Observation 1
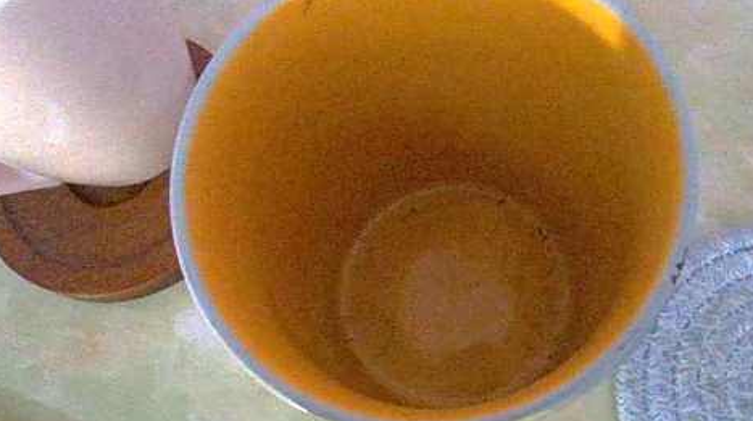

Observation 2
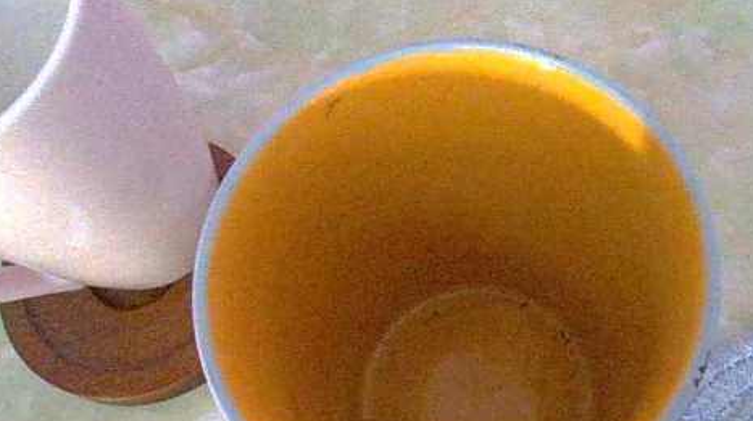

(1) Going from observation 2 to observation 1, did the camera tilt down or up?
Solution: down
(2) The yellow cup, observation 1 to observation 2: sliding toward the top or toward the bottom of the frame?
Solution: toward the bottom
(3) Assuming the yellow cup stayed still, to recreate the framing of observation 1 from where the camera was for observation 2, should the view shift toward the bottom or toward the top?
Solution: toward the bottom
